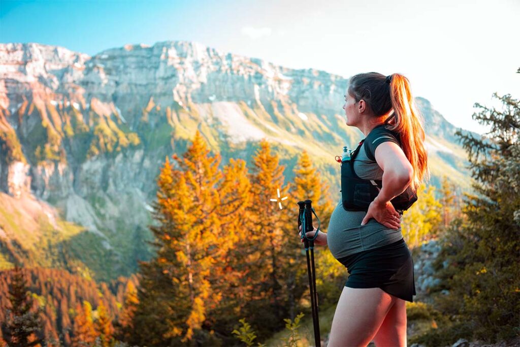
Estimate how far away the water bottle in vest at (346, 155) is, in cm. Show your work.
Edges: (345, 146), (345, 161)
Real size ≈ 10.3 cm
Apparent size = 161 - 146 = 15 px
Focal length ≈ 370 px
Depth = focal length × real size / apparent size = 370 × 10.3 / 15 = 254.1 cm
